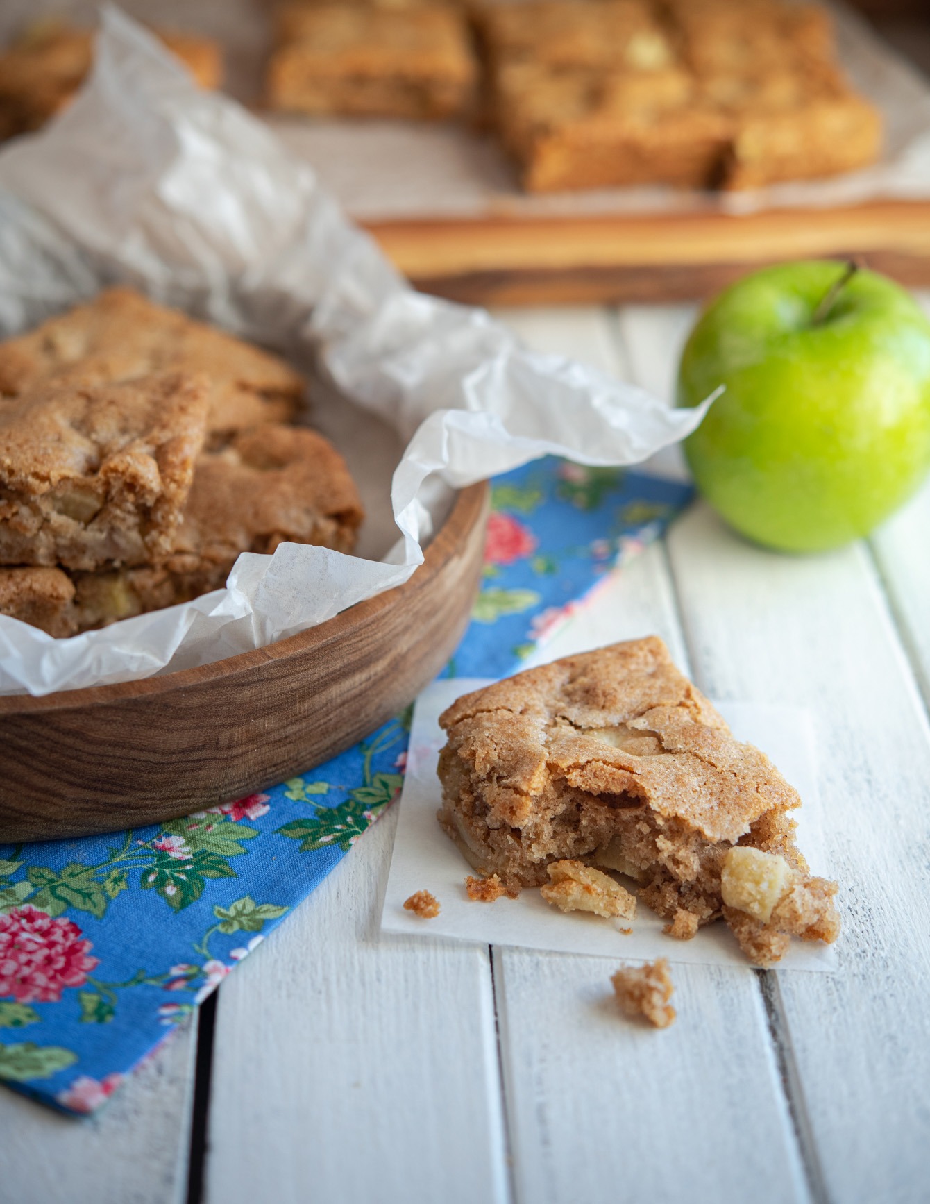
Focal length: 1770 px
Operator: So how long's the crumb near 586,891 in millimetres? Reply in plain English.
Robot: Taking its longest dimension, the crumb near 586,891 measures about 21 millimetres.
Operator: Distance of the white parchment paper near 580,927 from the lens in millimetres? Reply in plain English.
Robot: The distance between the lens and the white parchment paper near 580,927 is 405 millimetres.
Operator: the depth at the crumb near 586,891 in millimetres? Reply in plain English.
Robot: Measured from the camera, the crumb near 586,891 is 407 millimetres away.
